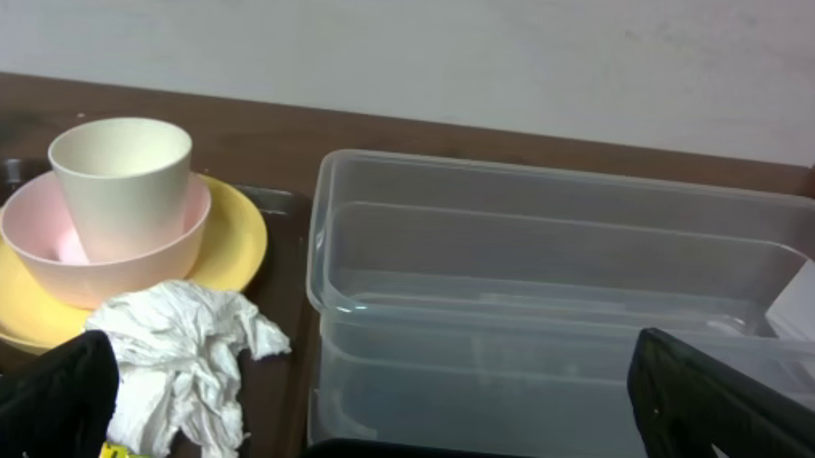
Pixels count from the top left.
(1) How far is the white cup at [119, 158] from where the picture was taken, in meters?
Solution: Approximately 0.316 m.
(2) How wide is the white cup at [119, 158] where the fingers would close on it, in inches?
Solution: I'd estimate 2.8 in.
